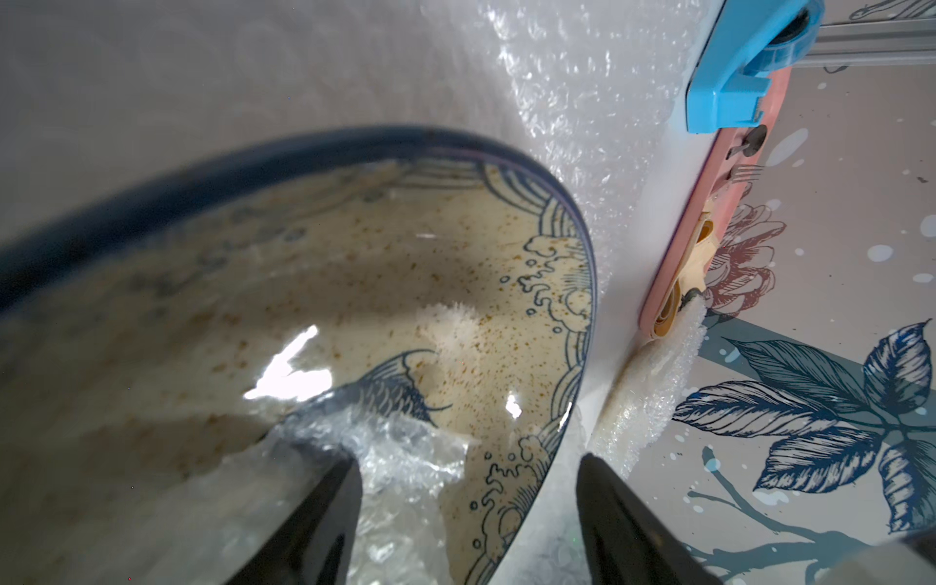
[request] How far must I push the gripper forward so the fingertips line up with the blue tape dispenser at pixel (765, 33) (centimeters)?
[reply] 19cm more.
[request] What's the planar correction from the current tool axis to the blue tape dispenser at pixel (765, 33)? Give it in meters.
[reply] Shift 0.19m right and 0.13m up.
